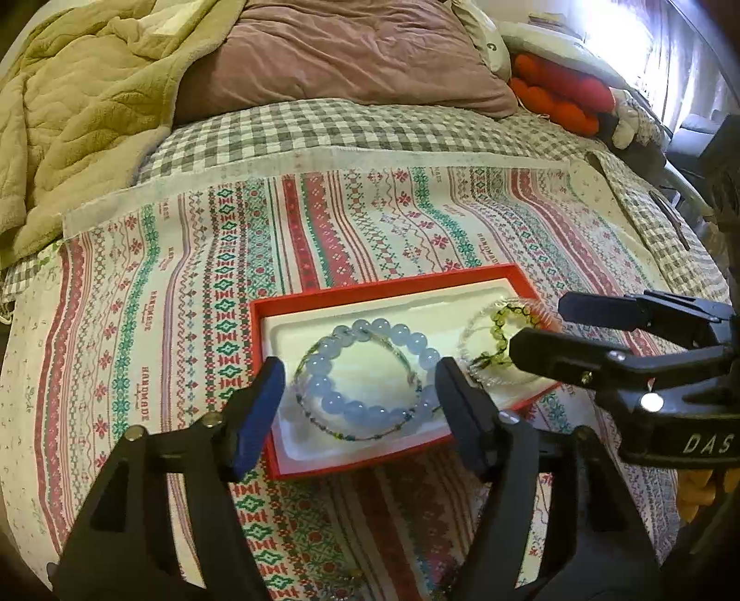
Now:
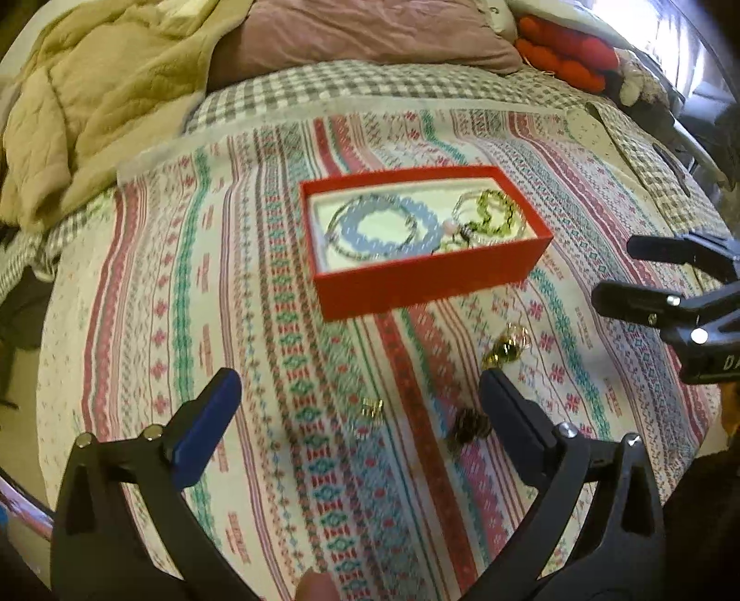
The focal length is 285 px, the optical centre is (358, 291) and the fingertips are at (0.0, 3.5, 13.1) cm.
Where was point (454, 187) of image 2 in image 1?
[461, 297]
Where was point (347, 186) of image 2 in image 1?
[319, 304]
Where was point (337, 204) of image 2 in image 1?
[304, 332]
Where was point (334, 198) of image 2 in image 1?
[301, 321]
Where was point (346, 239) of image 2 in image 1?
[315, 394]
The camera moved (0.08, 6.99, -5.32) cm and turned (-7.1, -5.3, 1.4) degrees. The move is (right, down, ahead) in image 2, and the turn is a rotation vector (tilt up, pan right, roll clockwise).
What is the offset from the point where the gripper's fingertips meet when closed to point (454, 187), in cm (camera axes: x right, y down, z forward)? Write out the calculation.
Match in image 1: (461, 297)
Lens distortion: too large to triangulate
Estimated depth ≈ 22.3 cm
Right of the camera ≈ 8.3 cm
Down from the camera ≈ -8.9 cm
Offset = (right, down, depth) - fingertips = (8.3, -8.9, 22.3) - (0.0, 3.5, 13.1) = (8.3, -12.4, 9.2) cm
Is that point where the fingertips would close? no
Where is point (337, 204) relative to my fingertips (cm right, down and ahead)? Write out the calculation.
Match in image 1: (304, 332)
Lens distortion: small
With the camera's turn undone = (304, 332) rotated by (7.1, 5.3, -1.4) degrees = (332, 297)
Shift in y = 297 - 204 = 93 px
Pixels from centre = 297 - 291 = 6 px
Depth = (focal length · move down - pixels from centre · move ahead) / shift = (285 · 6.99 - 6 · (-5.32)) / 93 = (1992.15 - (-31.92)) / 93 = 2024.07 / 93 = 21.8 cm
Right of the camera ≈ -1.6 cm
Down from the camera ≈ -6.9 cm
Offset = (right, down, depth) - fingertips = (-1.6, -6.9, 21.8) - (0.0, 3.5, 13.1) = (-1.6, -10.4, 8.7) cm
Is that point where the fingertips would close? no
